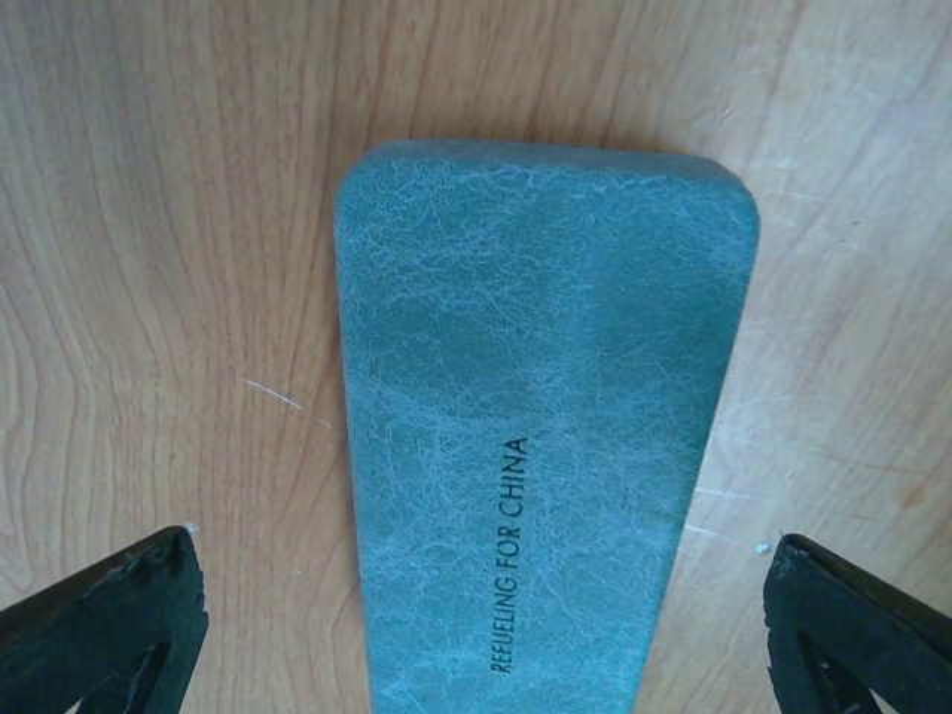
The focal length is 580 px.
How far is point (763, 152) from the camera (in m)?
0.107
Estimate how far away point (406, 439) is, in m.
0.106
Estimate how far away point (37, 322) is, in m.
0.147
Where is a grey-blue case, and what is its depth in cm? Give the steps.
Location: (543, 342)
Edge pixels: (348, 426), (710, 426)
Size in pixels = 710 - 348 = 362 px
Actual size ≈ 6.3 cm
Depth = focal length * actual size / size in pixels = 580 * 6.3 / 362 = 10.1 cm
